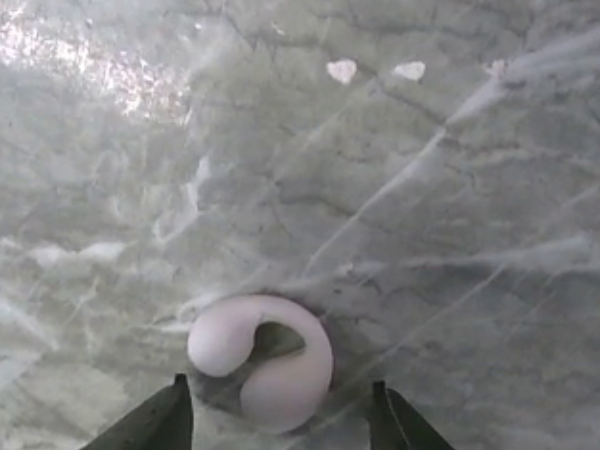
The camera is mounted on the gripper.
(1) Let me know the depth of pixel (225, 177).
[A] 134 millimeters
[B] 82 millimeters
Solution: [A]
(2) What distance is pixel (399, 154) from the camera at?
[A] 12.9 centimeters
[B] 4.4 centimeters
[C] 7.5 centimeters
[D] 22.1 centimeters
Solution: [A]
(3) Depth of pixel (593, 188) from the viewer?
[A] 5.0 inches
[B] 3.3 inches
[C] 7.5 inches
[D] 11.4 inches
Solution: [A]
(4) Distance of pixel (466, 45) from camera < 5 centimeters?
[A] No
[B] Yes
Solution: [A]
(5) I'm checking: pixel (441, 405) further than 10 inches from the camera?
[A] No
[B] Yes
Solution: [A]
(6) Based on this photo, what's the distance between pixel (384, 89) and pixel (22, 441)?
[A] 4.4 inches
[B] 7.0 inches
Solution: [A]
